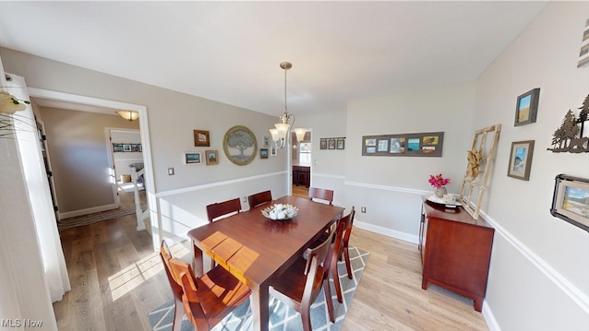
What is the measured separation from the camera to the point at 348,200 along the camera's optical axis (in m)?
3.40

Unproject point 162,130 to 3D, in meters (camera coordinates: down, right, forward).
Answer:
(-0.50, -1.89, 2.49)

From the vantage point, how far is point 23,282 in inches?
47.5

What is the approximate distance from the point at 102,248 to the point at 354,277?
3574 mm

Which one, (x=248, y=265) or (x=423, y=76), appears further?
(x=423, y=76)

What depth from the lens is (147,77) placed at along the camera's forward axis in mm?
2163

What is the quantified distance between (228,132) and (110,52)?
1837 millimetres

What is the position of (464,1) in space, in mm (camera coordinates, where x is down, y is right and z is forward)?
(-1017, 1052, 1079)

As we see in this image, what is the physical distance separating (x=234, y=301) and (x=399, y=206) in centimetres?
271

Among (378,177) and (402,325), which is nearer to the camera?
(402,325)

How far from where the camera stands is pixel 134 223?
341 centimetres

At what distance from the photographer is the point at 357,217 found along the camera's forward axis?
331 centimetres

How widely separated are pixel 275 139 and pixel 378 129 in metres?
1.90

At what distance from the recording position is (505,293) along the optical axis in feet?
4.30

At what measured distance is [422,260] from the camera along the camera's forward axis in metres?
2.11

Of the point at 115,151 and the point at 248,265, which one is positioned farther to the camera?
the point at 115,151

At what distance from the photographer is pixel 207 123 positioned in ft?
9.88

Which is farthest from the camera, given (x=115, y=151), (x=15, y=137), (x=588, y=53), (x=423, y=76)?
(x=115, y=151)

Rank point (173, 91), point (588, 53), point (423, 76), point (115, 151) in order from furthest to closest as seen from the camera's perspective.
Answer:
1. point (115, 151)
2. point (173, 91)
3. point (423, 76)
4. point (588, 53)

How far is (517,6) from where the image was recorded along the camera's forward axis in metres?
1.12

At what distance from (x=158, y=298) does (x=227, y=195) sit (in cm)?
184

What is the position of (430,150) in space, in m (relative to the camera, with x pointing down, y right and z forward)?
(-0.22, 1.99, 2.55)

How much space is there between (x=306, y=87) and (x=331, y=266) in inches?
89.0
